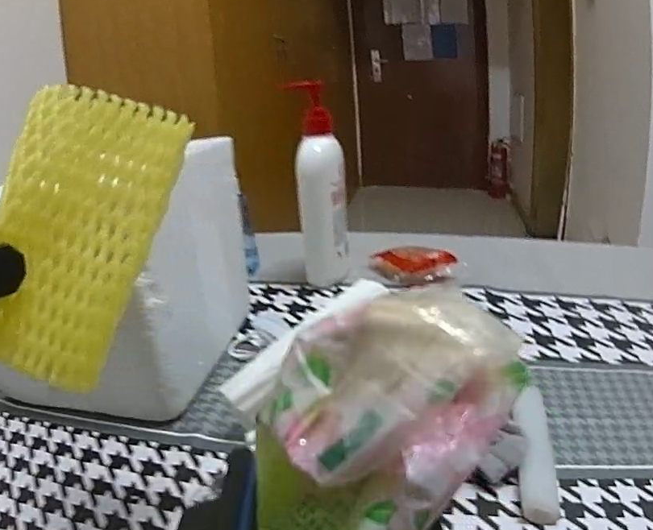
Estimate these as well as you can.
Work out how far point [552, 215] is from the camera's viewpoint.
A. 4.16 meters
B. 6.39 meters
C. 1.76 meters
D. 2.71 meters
D. 2.71 meters
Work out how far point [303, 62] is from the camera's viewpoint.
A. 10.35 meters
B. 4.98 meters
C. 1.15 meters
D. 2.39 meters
D. 2.39 meters
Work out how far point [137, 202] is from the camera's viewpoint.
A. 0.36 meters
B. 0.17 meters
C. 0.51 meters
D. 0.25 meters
B. 0.17 meters
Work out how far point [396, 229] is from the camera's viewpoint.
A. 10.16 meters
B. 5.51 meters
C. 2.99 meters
C. 2.99 meters
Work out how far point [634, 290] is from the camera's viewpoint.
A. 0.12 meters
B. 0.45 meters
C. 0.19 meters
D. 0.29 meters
B. 0.45 meters
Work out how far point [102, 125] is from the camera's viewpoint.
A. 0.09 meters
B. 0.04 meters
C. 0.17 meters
C. 0.17 meters
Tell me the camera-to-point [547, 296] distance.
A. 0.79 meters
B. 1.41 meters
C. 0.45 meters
C. 0.45 meters
